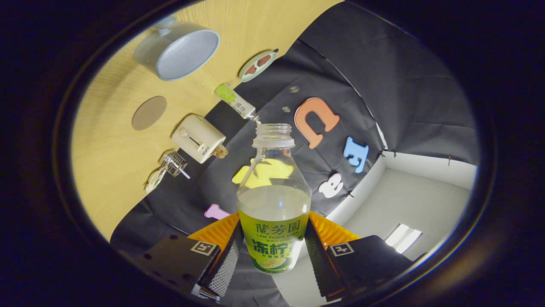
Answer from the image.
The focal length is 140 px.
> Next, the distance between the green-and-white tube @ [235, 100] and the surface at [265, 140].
41.5 centimetres
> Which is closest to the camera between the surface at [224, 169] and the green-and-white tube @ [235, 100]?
The green-and-white tube @ [235, 100]
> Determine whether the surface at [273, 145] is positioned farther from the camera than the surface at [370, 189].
No
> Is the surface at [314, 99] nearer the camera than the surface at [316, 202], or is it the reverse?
The surface at [314, 99]
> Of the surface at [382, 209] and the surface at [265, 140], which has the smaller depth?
The surface at [265, 140]
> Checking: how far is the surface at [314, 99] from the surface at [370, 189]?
153.5 centimetres
